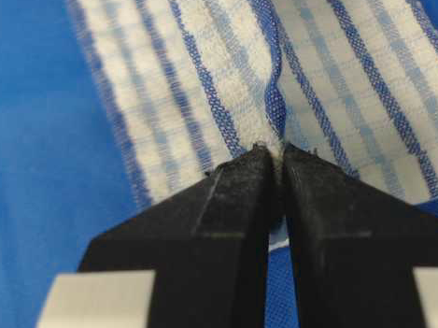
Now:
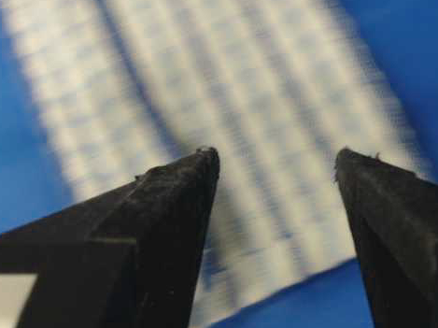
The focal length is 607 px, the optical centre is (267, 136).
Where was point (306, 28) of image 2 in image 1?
[382, 8]
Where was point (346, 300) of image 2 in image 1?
hidden
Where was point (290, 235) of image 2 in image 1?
hidden
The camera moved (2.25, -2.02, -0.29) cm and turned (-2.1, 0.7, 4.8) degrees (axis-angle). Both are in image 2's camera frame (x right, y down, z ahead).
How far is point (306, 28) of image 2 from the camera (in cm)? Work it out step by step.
Same point in image 1: (382, 8)
Lens distortion: small
Without the rotation = (382, 8) rotated by (2.1, -0.7, -4.8) degrees = (363, -24)
Shift in x = 363 − 306 = 57 px
Pixels from centre = 363 − 267 = 96 px
Depth = (focal length × move right − pixels from centre × move ahead) / shift = (607 × 2.25 − 96 × (-0.29)) / 57 = (1365.75 − (-27.84)) / 57 = 1393.59 / 57 = 24.4 cm
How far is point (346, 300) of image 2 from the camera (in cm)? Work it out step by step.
Same point in image 1: hidden, so can't triangulate
Estimated depth ≈ 21.9 cm
